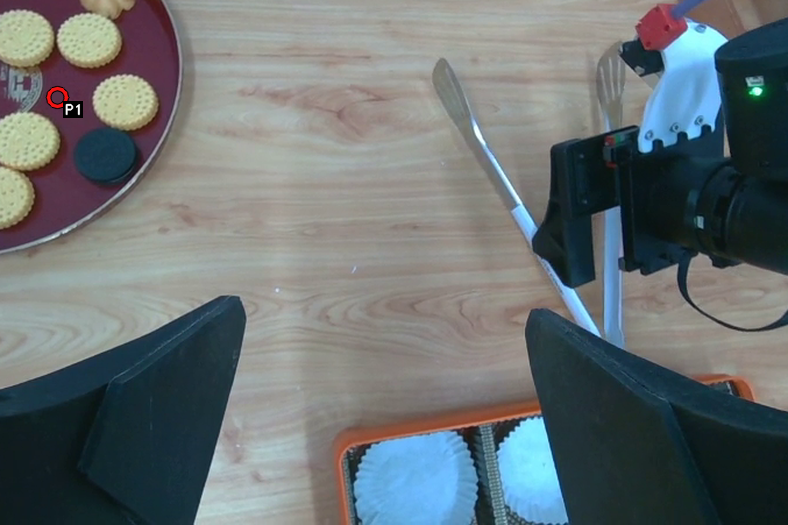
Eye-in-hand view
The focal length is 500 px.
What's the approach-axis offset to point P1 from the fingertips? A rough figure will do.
272 millimeters

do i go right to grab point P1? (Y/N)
N

